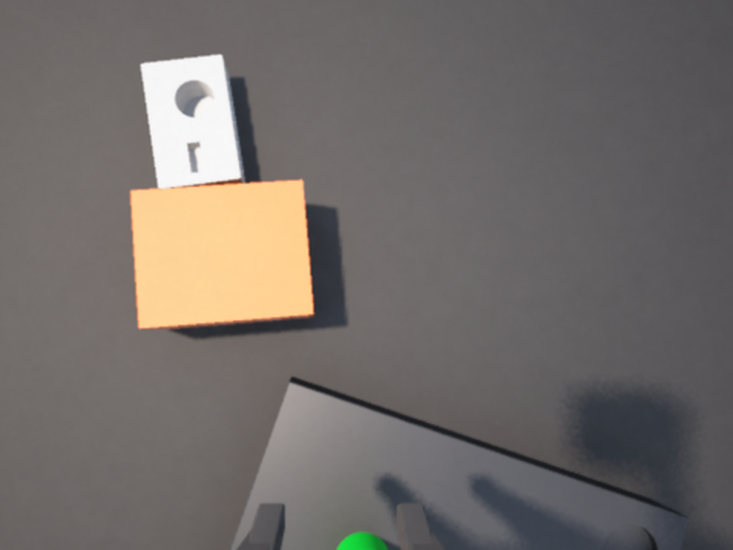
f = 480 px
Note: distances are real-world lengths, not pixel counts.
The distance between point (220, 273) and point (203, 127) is 8 cm.
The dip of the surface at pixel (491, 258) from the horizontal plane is 0°.
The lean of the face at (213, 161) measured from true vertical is 90°.
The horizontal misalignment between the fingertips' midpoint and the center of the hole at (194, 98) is 18 cm.
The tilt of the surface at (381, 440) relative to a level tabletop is 0°.
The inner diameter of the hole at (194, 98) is 2 cm.
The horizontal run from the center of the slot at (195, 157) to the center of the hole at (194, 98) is 3 cm.
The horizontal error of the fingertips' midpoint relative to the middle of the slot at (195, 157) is 15 cm.
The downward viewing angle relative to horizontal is 80°.
